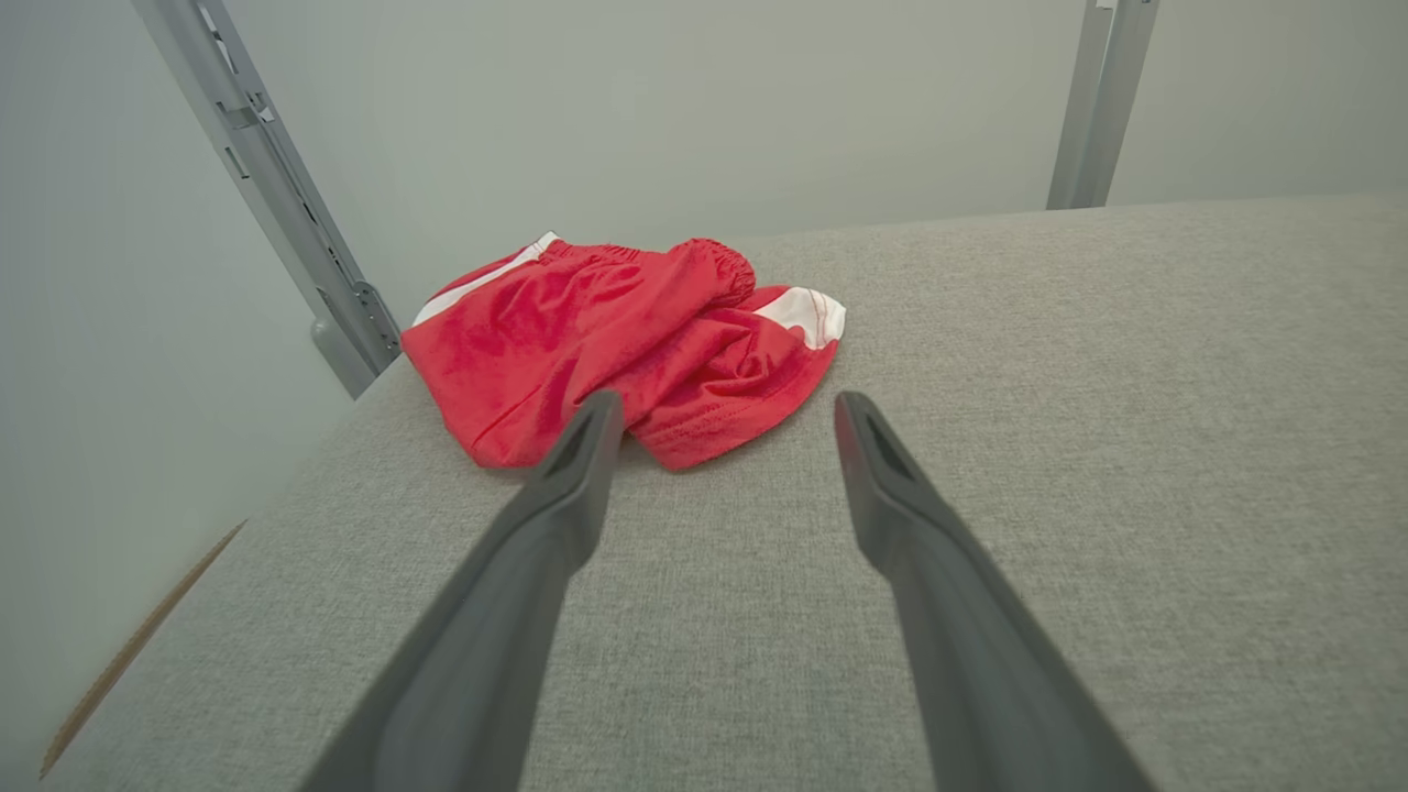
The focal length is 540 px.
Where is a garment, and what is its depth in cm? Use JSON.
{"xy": [672, 350], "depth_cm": 22.8}
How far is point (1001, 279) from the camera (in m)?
0.297
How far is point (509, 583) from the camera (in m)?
0.068
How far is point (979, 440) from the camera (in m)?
0.206
